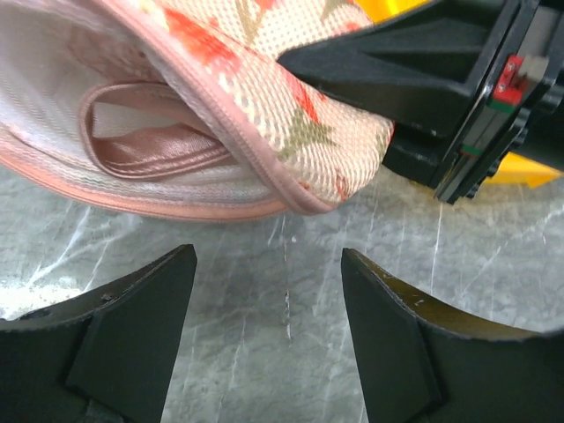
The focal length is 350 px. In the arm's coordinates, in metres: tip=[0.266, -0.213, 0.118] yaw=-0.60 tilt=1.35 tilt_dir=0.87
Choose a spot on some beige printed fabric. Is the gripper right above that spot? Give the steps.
Beige printed fabric: pixel (330, 143)
Where the gripper would land: (267, 254)
Offset right in the image ≈ -0.003 m
Offset up in the image ≈ 0.019 m
Image right, in the arm's axes = (cos(yaw), sin(yaw)) = (cos(-0.60), sin(-0.60)) = (0.825, -0.565)
Image up, in the arm's axes = (-sin(yaw), cos(yaw)) = (0.565, 0.825)
Move = offset right × image right + offset up × image up = -0.003 × (0.825, -0.565) + 0.019 × (0.565, 0.825) = (0.008, 0.017) m
Goal = tip + move = (0.266, -0.213) + (0.008, 0.017) = (0.274, -0.196) m
Distance to move = √(0.008² + 0.017²) = 0.019 m
Lined up (within 0.02 m)? 0.019 < 0.02, so yes
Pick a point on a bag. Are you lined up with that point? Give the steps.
Bag: pixel (150, 107)
Where the gripper would land: (267, 254)
Offset right in the image ≈ -0.056 m
Offset up in the image ≈ 0.016 m
Image right, in the arm's axes = (cos(yaw), sin(yaw)) = (cos(-0.60), sin(-0.60)) = (0.825, -0.565)
Image up, in the arm's axes = (-sin(yaw), cos(yaw)) = (0.565, 0.825)
Move = offset right × image right + offset up × image up = -0.056 × (0.825, -0.565) + 0.016 × (0.565, 0.825) = (-0.037, 0.045) m
Goal = tip + move = (0.266, -0.213) + (-0.037, 0.045) = (0.229, -0.168) m
Distance to move = √((-0.037)² + 0.045²) = 0.058 m
Lined up (within 0.02 m)? 0.058 ≥ 0.02, so no
